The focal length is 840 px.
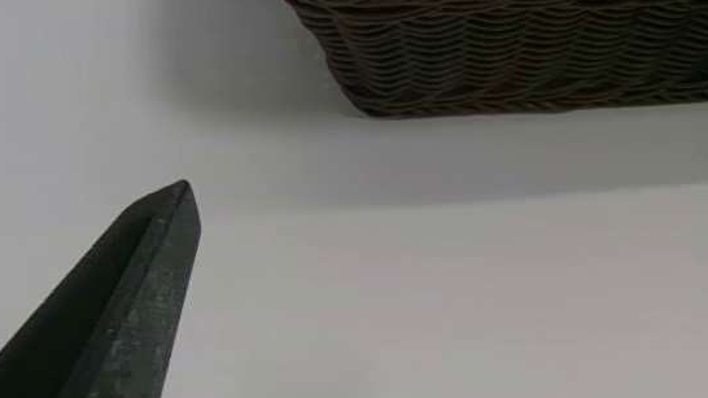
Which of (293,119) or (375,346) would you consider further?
(293,119)

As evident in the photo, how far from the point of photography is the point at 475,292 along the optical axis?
1.023 feet

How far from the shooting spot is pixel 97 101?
0.386m

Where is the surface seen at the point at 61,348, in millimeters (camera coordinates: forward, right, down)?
(88, -30, 15)

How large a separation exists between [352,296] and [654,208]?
12.9 centimetres

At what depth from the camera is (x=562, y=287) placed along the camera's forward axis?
311 mm

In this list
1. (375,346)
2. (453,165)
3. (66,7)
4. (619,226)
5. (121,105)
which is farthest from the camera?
(66,7)

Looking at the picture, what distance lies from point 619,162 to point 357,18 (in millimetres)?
134

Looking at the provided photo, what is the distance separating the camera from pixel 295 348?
0.301 meters

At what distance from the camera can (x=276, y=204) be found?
344mm

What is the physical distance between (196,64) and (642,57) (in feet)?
0.660

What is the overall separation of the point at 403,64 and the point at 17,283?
168 millimetres

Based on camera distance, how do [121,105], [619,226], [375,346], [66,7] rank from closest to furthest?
[375,346], [619,226], [121,105], [66,7]

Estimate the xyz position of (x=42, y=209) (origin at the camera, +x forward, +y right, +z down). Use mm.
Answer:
(348, -124, 5)

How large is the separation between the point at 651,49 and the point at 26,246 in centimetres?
25.7

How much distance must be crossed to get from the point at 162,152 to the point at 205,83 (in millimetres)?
44

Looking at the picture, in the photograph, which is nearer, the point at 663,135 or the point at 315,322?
the point at 315,322

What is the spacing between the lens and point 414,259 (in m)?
0.323

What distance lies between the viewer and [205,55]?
0.404 m

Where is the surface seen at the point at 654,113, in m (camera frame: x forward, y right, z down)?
(0.365, 0.135, -0.038)

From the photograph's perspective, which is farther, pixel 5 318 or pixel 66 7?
pixel 66 7

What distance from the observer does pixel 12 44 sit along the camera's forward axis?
413 millimetres

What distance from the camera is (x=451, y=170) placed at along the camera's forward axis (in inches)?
13.79
